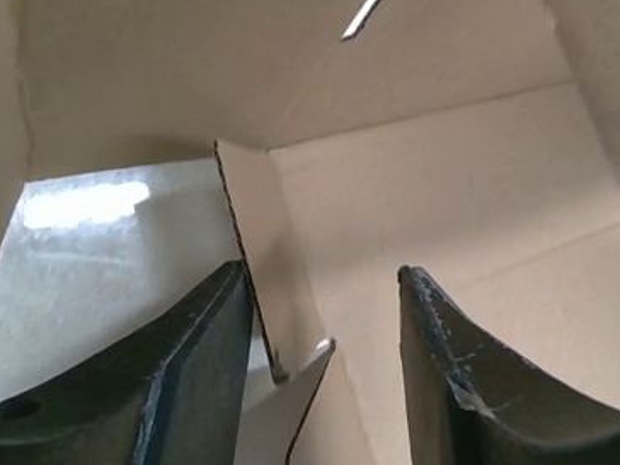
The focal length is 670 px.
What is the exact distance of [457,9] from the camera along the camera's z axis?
0.14 m

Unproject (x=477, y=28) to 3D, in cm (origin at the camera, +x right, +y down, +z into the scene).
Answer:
(4.1, -5.0, 15.7)

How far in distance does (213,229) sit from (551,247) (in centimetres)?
12.1

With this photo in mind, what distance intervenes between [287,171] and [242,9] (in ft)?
0.27

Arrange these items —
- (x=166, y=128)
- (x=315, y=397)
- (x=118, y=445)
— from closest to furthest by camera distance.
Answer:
(x=118, y=445) → (x=166, y=128) → (x=315, y=397)

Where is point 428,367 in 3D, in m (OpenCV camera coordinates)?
(0.016, 0.018, 0.093)

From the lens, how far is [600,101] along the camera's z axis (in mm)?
76

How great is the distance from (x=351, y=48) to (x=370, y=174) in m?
0.07

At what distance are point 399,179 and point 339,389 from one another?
0.217ft

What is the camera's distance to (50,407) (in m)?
0.08

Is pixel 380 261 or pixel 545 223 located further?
pixel 545 223

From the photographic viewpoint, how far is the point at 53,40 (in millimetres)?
109

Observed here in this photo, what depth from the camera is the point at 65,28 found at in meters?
0.11

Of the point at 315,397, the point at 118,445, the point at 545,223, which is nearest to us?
the point at 118,445

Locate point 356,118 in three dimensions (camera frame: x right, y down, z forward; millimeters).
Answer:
(14, -34, 194)

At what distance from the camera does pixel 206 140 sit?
174mm

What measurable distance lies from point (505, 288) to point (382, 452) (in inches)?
2.64

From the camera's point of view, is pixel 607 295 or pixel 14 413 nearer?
pixel 14 413

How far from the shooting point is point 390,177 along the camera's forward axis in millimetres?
209

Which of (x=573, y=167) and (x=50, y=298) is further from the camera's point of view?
(x=573, y=167)

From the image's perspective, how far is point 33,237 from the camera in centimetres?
16.8

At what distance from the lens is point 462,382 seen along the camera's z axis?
84mm

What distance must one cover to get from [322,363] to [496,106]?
0.355 feet
